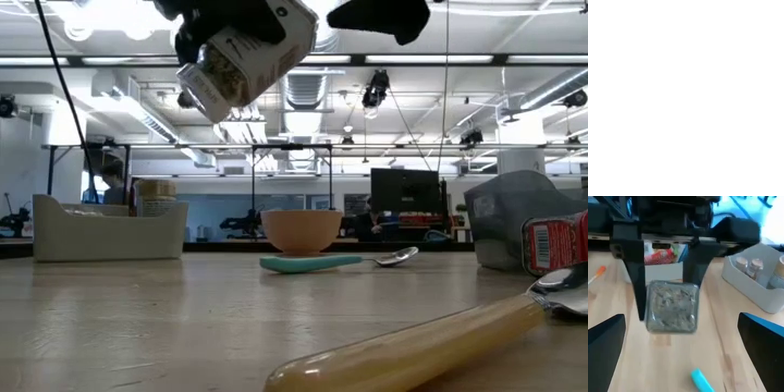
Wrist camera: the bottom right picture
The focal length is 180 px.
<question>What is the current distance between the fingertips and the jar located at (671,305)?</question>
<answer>3.5 cm</answer>
